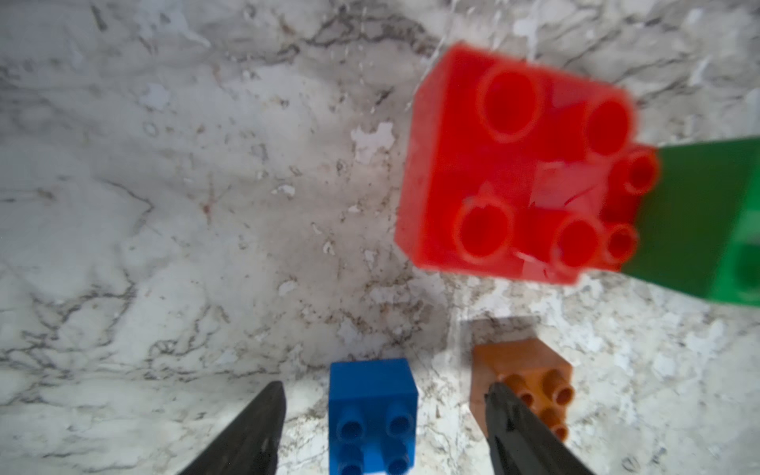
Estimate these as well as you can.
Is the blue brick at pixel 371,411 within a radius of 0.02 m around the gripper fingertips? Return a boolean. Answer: true
